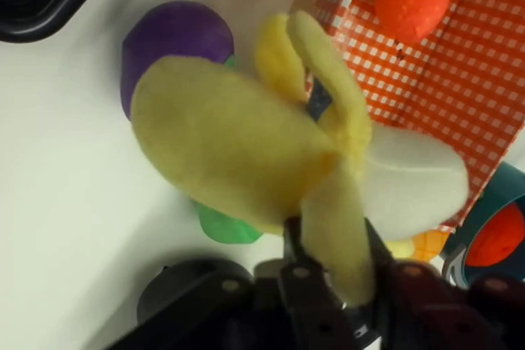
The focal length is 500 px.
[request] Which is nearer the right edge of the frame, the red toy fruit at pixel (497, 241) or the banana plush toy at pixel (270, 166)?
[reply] the red toy fruit
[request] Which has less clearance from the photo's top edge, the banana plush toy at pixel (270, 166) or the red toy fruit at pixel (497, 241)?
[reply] the banana plush toy
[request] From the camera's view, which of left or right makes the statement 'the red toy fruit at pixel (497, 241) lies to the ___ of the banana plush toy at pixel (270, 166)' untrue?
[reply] left
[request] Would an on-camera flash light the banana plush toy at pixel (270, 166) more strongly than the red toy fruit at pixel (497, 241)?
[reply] yes
